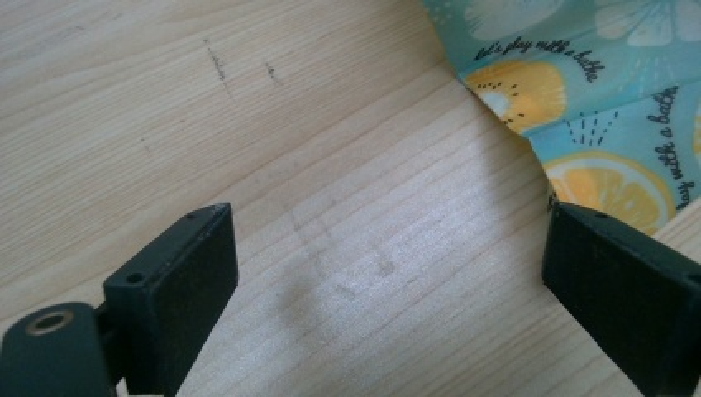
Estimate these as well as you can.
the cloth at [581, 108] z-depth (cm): 12.5
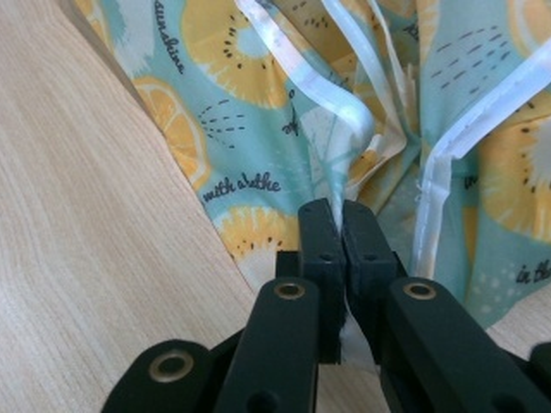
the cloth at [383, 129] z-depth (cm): 10.8
